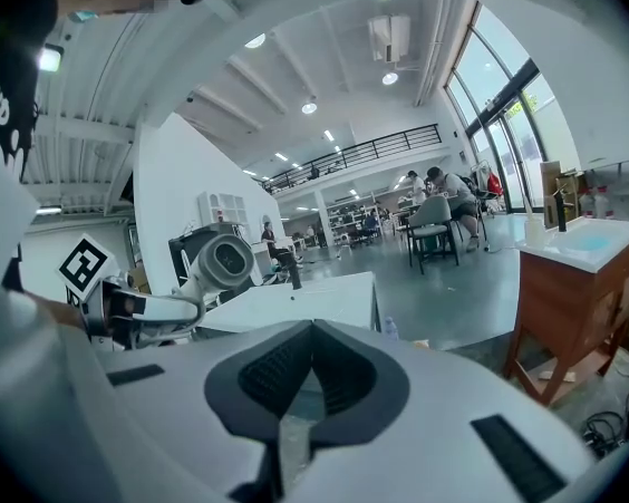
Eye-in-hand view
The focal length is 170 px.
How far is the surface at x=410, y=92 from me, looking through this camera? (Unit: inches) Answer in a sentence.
The surface at x=410, y=92 is at a depth of 170.9 in.

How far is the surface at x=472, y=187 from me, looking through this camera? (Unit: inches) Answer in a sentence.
The surface at x=472, y=187 is at a depth of 69.2 in.

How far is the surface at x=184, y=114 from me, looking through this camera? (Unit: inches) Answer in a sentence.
The surface at x=184, y=114 is at a depth of 168.7 in.

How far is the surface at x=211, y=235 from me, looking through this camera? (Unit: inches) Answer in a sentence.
The surface at x=211, y=235 is at a depth of 60.2 in.

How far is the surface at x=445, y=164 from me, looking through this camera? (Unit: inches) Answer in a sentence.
The surface at x=445, y=164 is at a depth of 194.2 in.

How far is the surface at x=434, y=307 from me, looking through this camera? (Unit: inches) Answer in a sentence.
The surface at x=434, y=307 is at a depth of 41.5 in.

